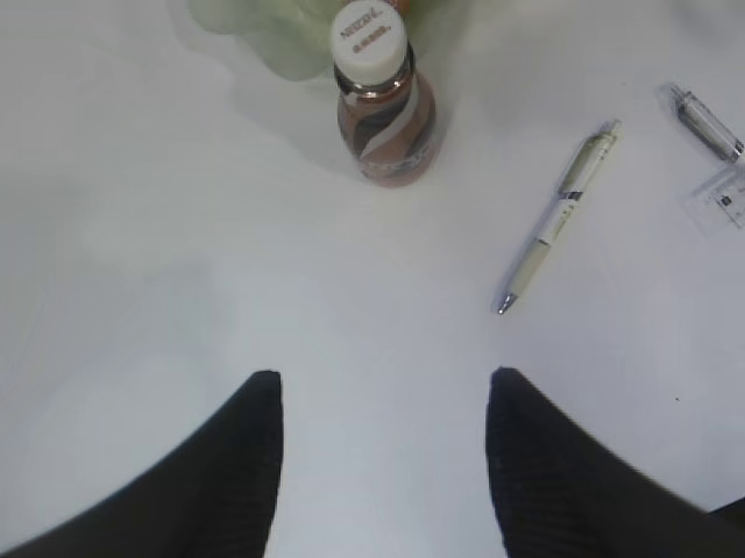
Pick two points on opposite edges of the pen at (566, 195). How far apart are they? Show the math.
True size ≈ 14.7 cm
Edges: (497, 310), (612, 122)
Size in pixels = √((612 - 497)² + (310 - 122)²) = 220 px
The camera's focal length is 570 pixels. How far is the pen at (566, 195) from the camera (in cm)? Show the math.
Distance from the camera = focal length × true size / size in pixels = 570 × 14.7 / 220 = 38.1 cm
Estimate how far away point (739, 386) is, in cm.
35.8
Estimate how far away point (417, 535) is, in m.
0.37
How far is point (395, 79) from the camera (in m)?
0.25
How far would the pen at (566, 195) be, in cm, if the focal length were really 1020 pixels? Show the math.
Distance from the camera = focal length × true size / size in pixels = 1020 × 14.7 / 220 = 68.2 cm
